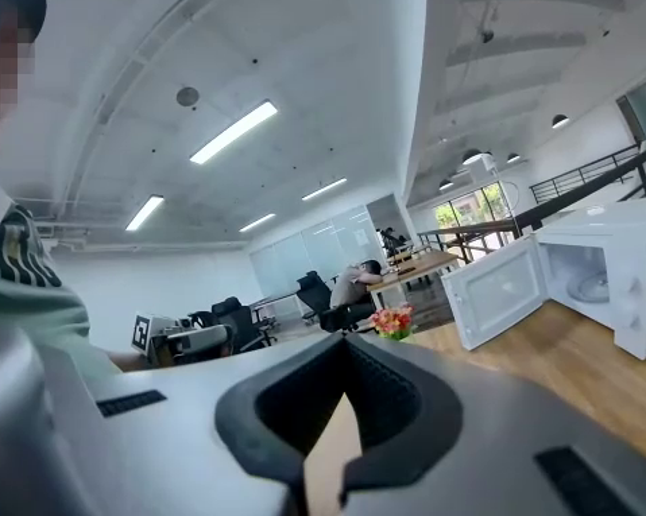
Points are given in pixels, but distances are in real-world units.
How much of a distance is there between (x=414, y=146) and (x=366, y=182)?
11.175 ft

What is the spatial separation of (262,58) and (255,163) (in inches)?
94.70

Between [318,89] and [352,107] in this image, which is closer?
[318,89]

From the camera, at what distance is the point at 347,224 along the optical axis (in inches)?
222.96

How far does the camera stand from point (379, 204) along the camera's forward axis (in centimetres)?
546.1

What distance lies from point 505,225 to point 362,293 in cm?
166.0

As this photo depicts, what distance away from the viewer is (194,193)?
422.5 centimetres

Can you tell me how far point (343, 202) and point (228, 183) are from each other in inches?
121.51

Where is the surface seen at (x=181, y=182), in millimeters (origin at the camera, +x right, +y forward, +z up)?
(-2923, 3616, 1461)

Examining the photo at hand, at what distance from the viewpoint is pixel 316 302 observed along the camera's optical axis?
263.1 centimetres

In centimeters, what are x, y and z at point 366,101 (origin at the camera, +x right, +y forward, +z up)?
(71.0, 296.5, 278.6)

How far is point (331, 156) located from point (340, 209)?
154.9 centimetres

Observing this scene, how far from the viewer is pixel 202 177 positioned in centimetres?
375.5

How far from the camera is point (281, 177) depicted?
4.972 metres

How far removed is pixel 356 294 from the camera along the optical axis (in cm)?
233.9

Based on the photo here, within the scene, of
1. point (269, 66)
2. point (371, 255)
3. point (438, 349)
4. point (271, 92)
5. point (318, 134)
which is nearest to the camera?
point (438, 349)

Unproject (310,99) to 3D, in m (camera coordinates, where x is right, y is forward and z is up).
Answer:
(-0.254, 2.662, 2.480)

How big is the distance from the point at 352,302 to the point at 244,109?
310.2 cm

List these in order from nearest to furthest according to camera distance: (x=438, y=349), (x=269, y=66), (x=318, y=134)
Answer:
(x=438, y=349)
(x=269, y=66)
(x=318, y=134)

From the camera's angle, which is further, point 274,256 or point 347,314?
point 274,256

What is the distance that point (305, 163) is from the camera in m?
4.710

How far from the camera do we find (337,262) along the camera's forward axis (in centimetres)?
570.7

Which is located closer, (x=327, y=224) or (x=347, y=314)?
(x=347, y=314)
